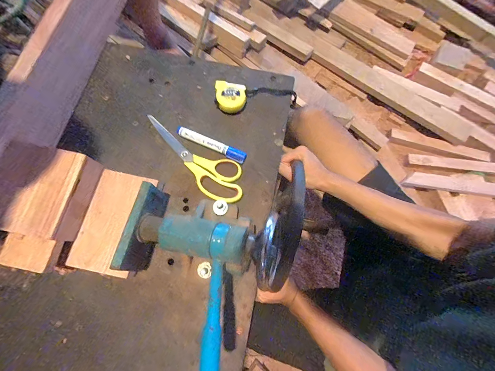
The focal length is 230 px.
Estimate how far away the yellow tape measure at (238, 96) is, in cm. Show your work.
Edges: (214, 88), (295, 99)
Physical size across the line of sight ≈ 16.2 cm
Size in the image = sqrt((295 - 214)^2 + (99 - 88)^2) = 82 px
Depth = focal length * physical size / size in the image = 230 * 16.2 / 82 = 45.4 cm
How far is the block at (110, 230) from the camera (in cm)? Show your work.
Edges: (127, 173), (95, 272)
Physical size across the line of sight ≈ 17.2 cm
Size in the image = sqrt((127 - 95)^2 + (272 - 173)^2) = 104 px
Depth = focal length * physical size / size in the image = 230 * 17.2 / 104 = 38.0 cm
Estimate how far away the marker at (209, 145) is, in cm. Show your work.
Edges: (177, 129), (245, 159)
Physical size across the line of sight ≈ 13.8 cm
Size in the image = sqrt((245 - 177)^2 + (159 - 129)^2) = 74 px
Depth = focal length * physical size / size in the image = 230 * 13.8 / 74 = 42.9 cm
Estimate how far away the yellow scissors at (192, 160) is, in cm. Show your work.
Edges: (147, 116), (241, 169)
Physical size across the line of sight ≈ 19.9 cm
Size in the image = sqrt((241 - 147)^2 + (169 - 116)^2) = 108 px
Depth = focal length * physical size / size in the image = 230 * 19.9 / 108 = 42.4 cm
